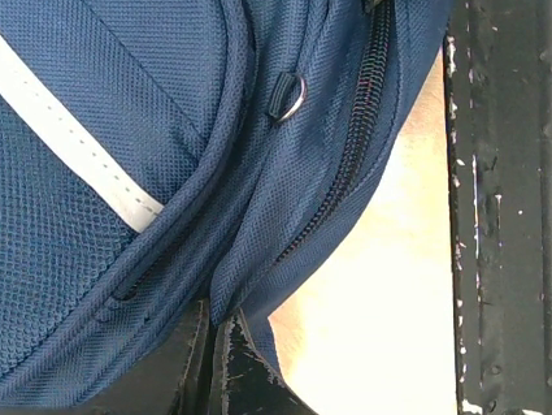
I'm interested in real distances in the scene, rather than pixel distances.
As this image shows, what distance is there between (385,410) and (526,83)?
0.550 feet

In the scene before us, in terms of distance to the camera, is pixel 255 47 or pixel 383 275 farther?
pixel 383 275

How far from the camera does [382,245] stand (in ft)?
0.807

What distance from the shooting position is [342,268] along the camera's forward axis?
24.7cm

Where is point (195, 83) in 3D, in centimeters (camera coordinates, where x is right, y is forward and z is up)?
(-1.9, 11.6, 2.8)

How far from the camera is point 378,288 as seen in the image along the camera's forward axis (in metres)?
0.247

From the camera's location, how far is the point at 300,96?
12.3 cm

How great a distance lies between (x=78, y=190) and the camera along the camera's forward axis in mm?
117

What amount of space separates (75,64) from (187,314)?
0.065 m

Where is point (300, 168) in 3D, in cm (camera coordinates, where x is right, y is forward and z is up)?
(0.6, 12.9, 1.0)

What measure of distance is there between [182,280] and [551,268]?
0.625 ft

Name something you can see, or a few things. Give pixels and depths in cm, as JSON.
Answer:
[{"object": "zipper", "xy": [359, 137], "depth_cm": 14.3}]

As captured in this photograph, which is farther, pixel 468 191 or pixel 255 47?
pixel 468 191

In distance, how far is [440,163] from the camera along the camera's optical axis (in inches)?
9.55

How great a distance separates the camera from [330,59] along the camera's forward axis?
12.9 centimetres

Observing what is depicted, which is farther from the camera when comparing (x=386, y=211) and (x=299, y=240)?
(x=386, y=211)

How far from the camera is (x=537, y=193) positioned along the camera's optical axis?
0.240 metres
